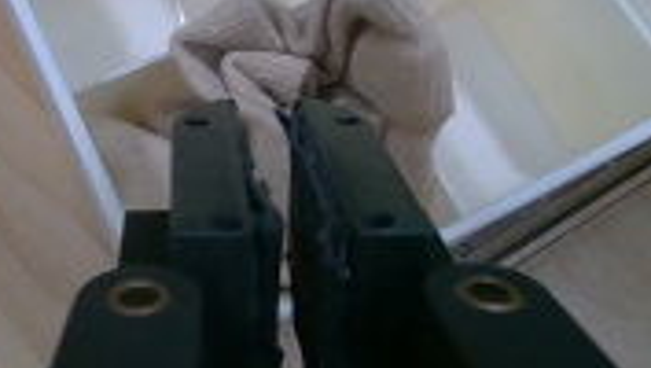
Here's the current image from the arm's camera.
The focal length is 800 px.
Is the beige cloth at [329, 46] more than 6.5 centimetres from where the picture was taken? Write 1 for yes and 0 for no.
1
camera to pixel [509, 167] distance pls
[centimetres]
22.9 centimetres, roughly.
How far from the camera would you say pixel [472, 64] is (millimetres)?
It's 236 millimetres away.
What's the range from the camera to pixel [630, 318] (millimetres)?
About 225 millimetres.
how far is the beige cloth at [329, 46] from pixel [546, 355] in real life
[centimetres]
It's about 10.6 centimetres.
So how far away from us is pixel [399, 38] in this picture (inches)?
Estimated at 5.9 inches.
